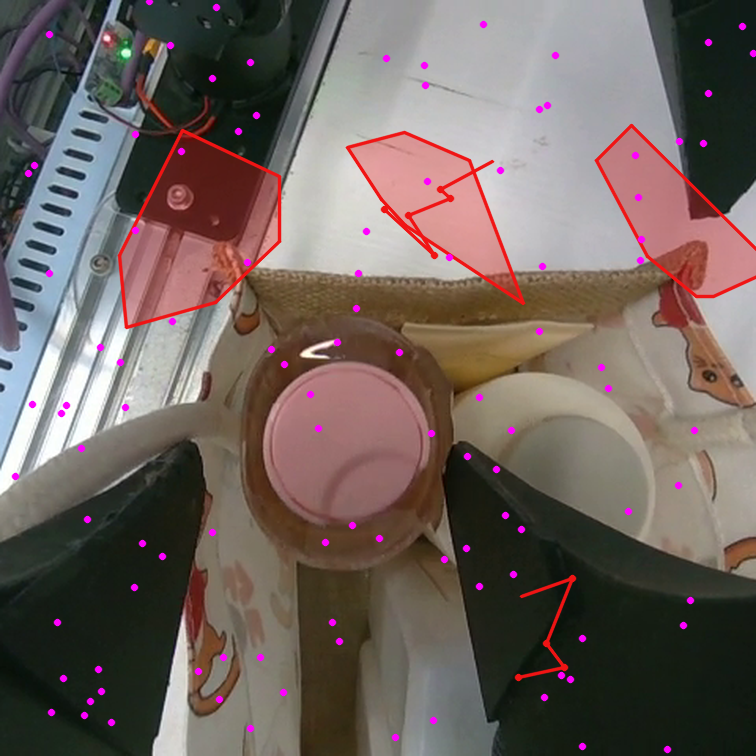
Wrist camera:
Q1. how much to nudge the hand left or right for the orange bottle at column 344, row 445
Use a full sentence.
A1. The side-to-side move that centers the gripper on the orange bottle at column 344, row 445 is 0.4 centimetres to the right.

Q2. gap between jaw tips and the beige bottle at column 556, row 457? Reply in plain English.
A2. Distance from the fingertips to the beige bottle at column 556, row 457: 6.2 centimetres.

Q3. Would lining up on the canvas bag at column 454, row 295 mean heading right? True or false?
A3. true

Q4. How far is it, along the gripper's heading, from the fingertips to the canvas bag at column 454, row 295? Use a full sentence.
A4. The gripper's remaining advance to be level with the canvas bag at column 454, row 295 is 4.4 centimetres.

